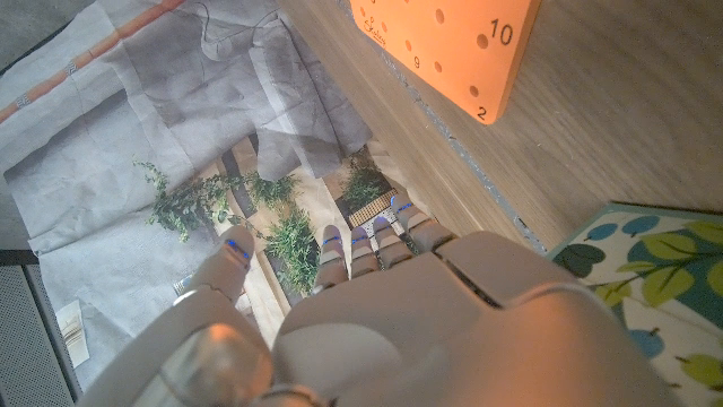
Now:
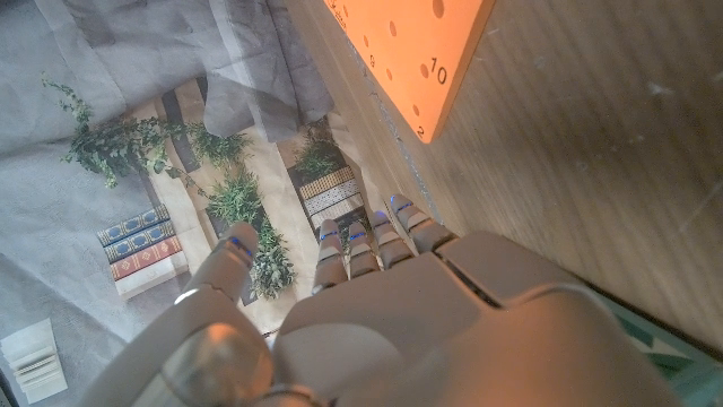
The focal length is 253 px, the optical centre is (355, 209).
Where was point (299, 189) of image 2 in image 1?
[349, 218]
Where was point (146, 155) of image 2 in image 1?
[211, 208]
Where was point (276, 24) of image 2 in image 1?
[311, 76]
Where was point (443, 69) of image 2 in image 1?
[507, 26]
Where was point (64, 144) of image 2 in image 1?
[148, 209]
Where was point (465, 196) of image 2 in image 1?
[547, 169]
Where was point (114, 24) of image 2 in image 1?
[184, 106]
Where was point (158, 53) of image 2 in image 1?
[217, 121]
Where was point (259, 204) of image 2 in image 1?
[312, 238]
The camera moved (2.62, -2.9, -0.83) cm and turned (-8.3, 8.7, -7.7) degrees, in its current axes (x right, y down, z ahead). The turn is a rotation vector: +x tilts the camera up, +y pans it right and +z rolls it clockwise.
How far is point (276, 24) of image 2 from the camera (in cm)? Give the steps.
Same point in image 1: (311, 76)
Lens distortion: small, but non-square pixels can throw off triangulation
Depth by eye ≈ 56.2 cm
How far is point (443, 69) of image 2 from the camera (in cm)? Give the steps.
Same point in image 1: (507, 26)
Lens distortion: small, but non-square pixels can throw off triangulation
Depth by eye ≈ 15.1 cm
